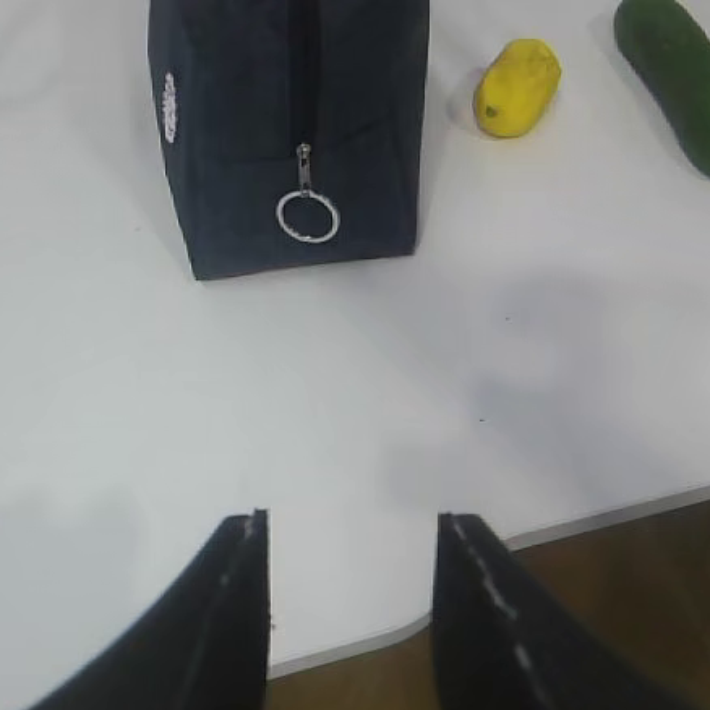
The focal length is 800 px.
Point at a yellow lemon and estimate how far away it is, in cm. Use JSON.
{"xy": [519, 85], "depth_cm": 46.8}
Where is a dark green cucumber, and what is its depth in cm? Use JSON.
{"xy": [667, 47], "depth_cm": 49.6}
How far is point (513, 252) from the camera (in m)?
0.440
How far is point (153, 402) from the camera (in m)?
0.390
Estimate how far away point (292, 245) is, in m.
0.400
